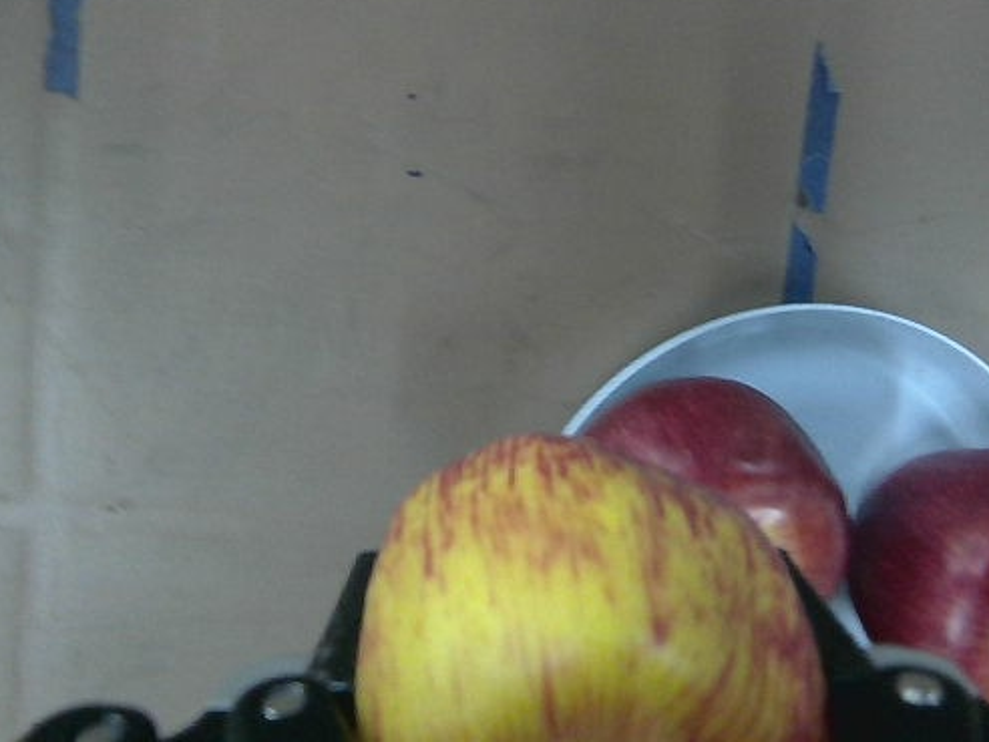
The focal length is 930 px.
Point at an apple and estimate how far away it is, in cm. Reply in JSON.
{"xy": [565, 592], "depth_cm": 11.2}
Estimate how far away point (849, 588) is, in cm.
28.8
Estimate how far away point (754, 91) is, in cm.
29.4
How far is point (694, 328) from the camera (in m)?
0.30
